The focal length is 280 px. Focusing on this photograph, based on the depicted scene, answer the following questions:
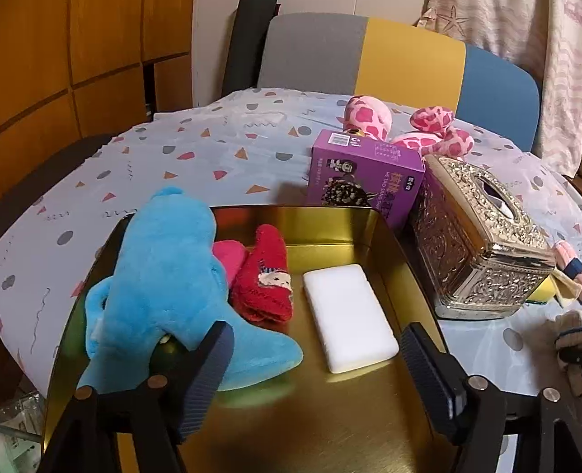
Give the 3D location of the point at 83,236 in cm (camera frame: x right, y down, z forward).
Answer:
(-29.3, -0.5, 31.1)

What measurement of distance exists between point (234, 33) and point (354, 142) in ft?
3.542

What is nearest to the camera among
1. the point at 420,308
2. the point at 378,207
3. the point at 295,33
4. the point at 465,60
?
the point at 420,308

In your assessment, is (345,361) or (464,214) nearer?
(345,361)

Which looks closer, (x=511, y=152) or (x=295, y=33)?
(x=511, y=152)

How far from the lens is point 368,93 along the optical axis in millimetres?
861

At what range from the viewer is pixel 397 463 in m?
0.136

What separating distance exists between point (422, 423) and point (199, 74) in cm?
160.1

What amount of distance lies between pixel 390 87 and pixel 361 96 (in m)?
0.621

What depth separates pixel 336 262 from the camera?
0.926 ft

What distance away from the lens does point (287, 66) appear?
35.60 inches

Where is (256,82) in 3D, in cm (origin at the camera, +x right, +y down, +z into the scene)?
(-15.4, -64.3, 103.0)

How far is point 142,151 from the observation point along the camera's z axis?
1.635 ft

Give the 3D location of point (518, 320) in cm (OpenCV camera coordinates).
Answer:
(26.3, 9.5, 23.2)

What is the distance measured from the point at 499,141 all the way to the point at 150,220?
878mm

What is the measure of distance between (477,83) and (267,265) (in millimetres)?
1021

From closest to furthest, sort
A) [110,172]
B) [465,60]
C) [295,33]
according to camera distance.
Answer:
[110,172] → [465,60] → [295,33]

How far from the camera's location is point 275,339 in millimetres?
168

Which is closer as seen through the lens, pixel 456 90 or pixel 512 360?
pixel 512 360

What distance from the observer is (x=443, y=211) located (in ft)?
0.773

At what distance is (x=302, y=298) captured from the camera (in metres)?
0.248

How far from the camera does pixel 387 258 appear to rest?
25.0 cm

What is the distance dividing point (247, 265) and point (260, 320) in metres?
0.045
